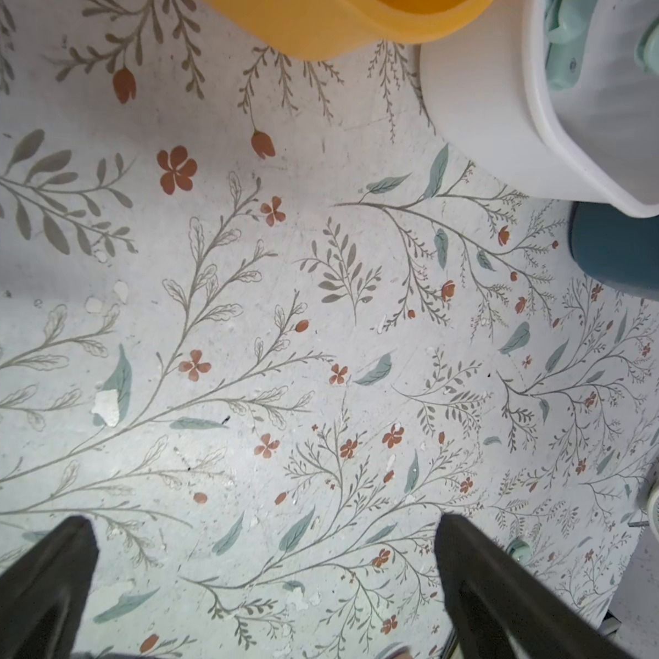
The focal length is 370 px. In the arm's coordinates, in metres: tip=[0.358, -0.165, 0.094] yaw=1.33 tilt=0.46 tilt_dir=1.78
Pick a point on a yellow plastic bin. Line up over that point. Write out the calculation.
Yellow plastic bin: pixel (316, 31)
Where the gripper would land: (196, 393)
Offset right in the picture ≈ 0.038 m
Offset up in the picture ≈ 0.129 m
Picture right, in the arm's axes = (cos(yaw), sin(yaw)) = (cos(1.33), sin(1.33)) = (0.238, 0.971)
Picture up, in the arm's axes = (-sin(yaw), cos(yaw)) = (-0.971, 0.238)
Move = offset right × picture right + offset up × picture up = 0.038 × (0.238, 0.971) + 0.129 × (-0.971, 0.238) = (-0.116, 0.068) m
Target = tip + move = (0.358, -0.165) + (-0.116, 0.068) = (0.242, -0.097) m
Distance to move = √((-0.116)² + 0.068²) = 0.134 m
Lined up before the move (within 0.02 m)? 0.134 ≥ 0.02, so no
